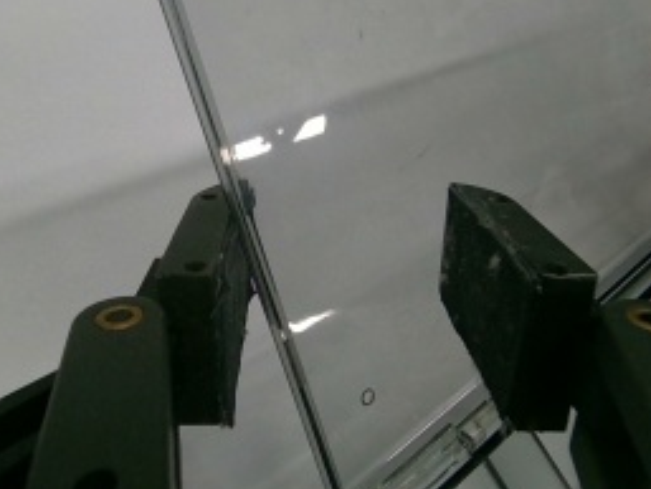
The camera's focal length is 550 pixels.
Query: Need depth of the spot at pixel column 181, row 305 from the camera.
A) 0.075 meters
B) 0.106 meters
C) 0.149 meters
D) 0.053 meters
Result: A
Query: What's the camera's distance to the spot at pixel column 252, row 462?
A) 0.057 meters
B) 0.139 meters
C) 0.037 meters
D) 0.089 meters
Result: B
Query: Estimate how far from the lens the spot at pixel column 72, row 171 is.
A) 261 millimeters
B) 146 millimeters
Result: B
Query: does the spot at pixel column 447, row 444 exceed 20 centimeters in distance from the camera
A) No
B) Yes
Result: A
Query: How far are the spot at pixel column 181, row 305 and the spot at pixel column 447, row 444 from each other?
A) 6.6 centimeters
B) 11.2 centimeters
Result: A
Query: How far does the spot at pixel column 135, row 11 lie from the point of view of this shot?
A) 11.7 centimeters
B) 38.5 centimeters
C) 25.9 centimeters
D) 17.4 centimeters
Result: D
